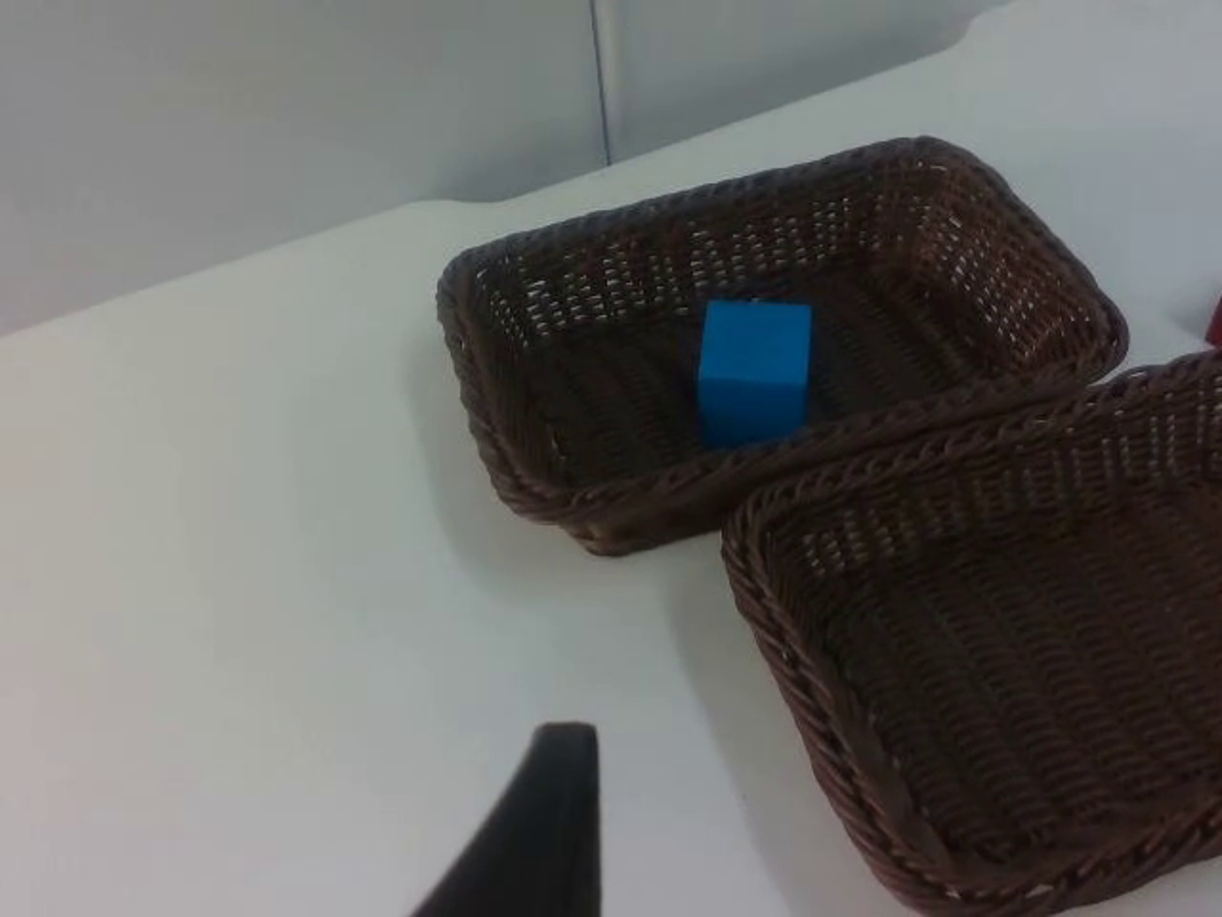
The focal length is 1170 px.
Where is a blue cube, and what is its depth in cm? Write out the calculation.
Pixel: (753, 386)
Opposite edges: (699, 372), (806, 376)
Size in the image = sqrt((806 - 699)**2 + (376 - 372)**2) = 107 px
True size ~ 4.8 cm
Depth = focal length * true size / size in the image = 1170 * 4.8 / 107 = 52.5 cm
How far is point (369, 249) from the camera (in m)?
0.72
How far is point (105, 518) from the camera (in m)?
0.59
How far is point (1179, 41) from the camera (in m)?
0.80
